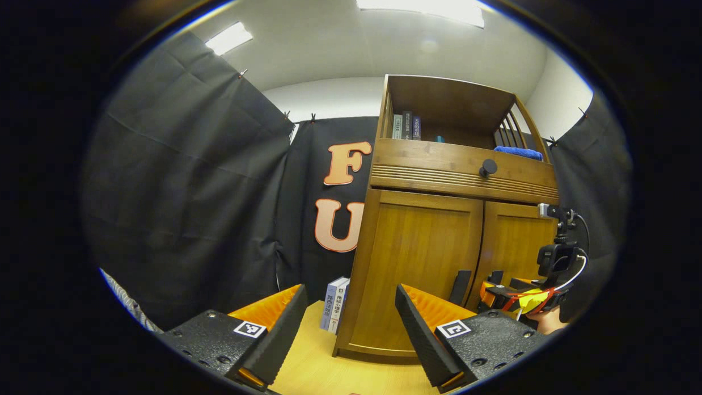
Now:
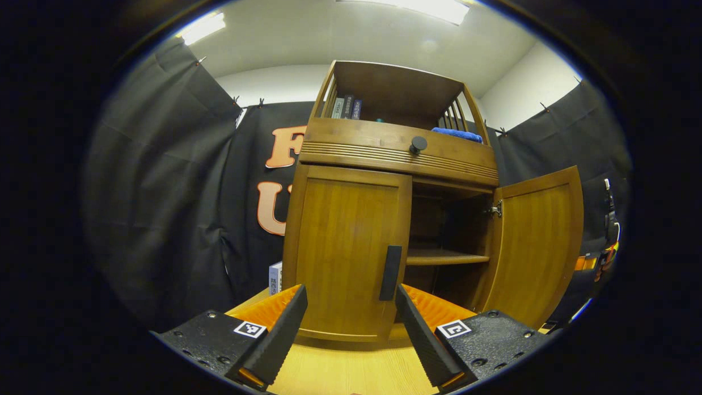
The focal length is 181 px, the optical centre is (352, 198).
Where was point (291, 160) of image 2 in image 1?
[349, 177]
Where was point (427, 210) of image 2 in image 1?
hidden
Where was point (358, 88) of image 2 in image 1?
[413, 103]
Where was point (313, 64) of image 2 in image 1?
[359, 77]
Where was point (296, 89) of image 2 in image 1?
[347, 104]
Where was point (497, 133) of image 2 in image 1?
[548, 142]
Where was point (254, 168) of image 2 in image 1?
[312, 184]
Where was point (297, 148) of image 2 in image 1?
[356, 166]
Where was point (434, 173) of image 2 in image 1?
[503, 196]
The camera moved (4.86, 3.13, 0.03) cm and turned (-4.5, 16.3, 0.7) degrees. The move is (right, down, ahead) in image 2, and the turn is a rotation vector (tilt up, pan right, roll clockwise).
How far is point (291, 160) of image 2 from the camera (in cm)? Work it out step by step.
Same point in image 1: (349, 177)
Lens distortion: too large to triangulate
Depth ≈ 96.0 cm
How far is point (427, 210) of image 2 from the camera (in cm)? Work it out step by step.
Same point in image 1: hidden, so can't triangulate
Depth ≈ 77.1 cm
